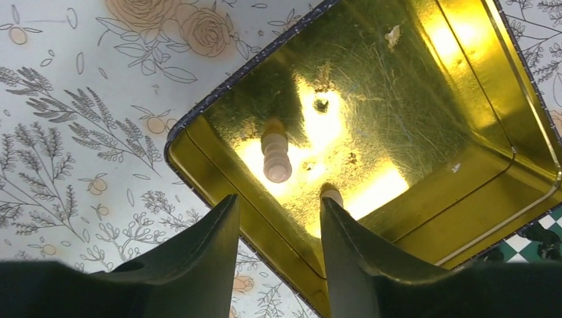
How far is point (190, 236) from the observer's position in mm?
94

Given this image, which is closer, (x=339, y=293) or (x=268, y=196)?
(x=339, y=293)

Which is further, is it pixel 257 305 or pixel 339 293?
pixel 257 305

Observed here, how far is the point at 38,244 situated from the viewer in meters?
0.241

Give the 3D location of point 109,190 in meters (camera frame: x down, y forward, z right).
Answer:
(0.022, 0.228, -0.118)

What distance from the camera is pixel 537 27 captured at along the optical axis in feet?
0.660

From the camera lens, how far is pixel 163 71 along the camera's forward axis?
201 millimetres

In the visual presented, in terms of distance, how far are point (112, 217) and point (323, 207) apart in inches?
6.82

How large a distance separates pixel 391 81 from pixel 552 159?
10.1 centimetres

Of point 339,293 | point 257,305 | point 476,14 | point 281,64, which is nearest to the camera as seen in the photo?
point 339,293

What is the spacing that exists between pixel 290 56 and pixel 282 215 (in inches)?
4.30

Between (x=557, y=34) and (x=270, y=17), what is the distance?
0.181 meters

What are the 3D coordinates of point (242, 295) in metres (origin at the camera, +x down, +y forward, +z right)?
(0.111, 0.265, -0.031)

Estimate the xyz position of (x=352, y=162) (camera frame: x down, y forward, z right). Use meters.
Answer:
(0.002, 0.224, 0.049)

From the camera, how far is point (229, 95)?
0.204 meters

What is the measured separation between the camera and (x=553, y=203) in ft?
0.612

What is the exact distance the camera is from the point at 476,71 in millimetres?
196

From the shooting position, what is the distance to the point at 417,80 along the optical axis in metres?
0.205

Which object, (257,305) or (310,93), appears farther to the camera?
(257,305)

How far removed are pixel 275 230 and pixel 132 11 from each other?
6.60 inches

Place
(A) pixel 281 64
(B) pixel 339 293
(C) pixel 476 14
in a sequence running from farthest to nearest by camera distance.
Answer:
(A) pixel 281 64 → (C) pixel 476 14 → (B) pixel 339 293

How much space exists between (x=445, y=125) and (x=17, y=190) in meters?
0.294

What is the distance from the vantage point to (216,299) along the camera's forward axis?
0.299ft
